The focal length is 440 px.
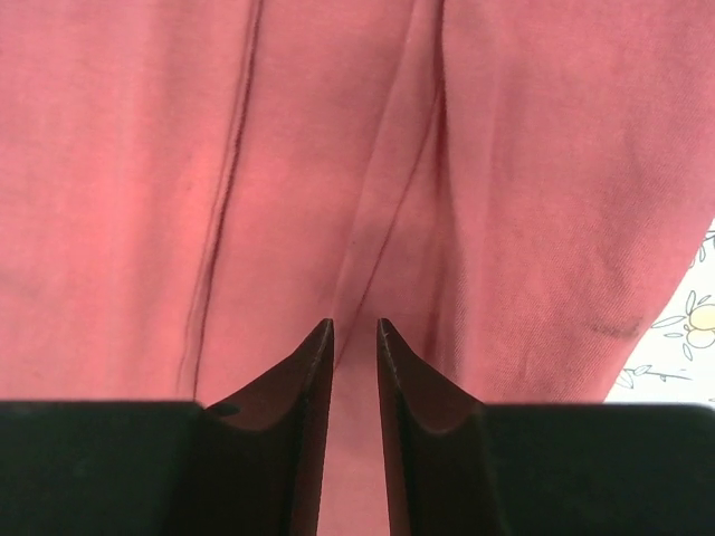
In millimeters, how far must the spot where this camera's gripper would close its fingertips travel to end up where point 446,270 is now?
40

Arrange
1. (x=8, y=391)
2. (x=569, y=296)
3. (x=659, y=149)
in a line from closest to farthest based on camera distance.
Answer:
(x=659, y=149) < (x=569, y=296) < (x=8, y=391)

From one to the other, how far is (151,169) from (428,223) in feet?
0.35

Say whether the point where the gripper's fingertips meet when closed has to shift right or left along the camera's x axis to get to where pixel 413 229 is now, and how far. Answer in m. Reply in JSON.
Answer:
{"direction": "right", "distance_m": 0.021}

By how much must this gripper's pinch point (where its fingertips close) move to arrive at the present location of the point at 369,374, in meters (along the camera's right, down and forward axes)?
(0.006, 0.023, 0.031)

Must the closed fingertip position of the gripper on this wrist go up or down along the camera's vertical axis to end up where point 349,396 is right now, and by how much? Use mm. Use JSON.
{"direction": "down", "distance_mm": 33}

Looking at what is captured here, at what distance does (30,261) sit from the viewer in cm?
18.7

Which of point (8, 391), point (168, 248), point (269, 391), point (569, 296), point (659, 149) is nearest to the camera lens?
point (269, 391)

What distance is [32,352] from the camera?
20.9 centimetres

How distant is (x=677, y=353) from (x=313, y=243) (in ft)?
0.44

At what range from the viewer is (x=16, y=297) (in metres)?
0.20

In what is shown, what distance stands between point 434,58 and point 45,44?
13.6 centimetres

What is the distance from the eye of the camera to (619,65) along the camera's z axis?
128mm

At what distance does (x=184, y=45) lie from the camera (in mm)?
147

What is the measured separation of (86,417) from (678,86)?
0.526 ft

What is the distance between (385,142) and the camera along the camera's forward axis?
0.483ft

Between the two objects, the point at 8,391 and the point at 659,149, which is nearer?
the point at 659,149

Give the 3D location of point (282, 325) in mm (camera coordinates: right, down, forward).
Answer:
(-31, 21, 180)

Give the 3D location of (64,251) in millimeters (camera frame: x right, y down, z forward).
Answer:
(-123, -9, 182)

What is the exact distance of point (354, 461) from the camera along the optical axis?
0.20 metres

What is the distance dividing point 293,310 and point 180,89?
9.1 centimetres

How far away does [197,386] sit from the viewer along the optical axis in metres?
0.20

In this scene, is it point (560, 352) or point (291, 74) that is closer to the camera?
point (291, 74)

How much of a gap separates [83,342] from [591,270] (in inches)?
8.45

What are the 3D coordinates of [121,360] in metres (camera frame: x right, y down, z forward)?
(-0.108, 0.040, 0.199)

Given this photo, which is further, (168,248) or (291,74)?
(168,248)

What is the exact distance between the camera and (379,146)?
0.15 metres
